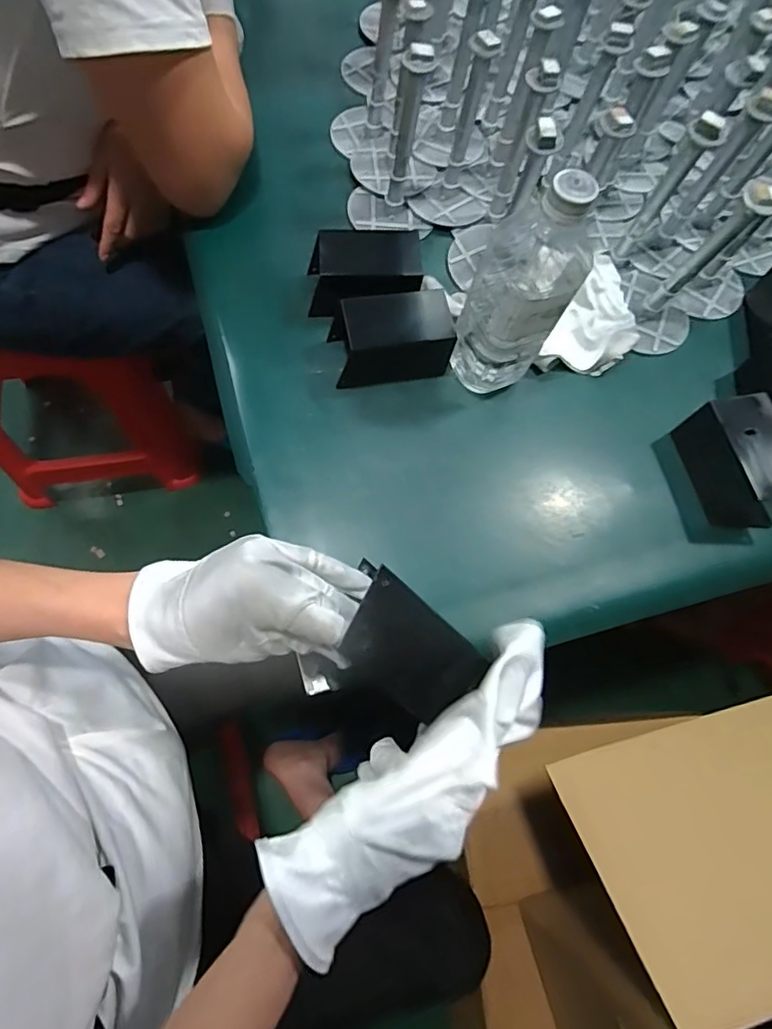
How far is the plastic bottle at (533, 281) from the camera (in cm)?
43.1
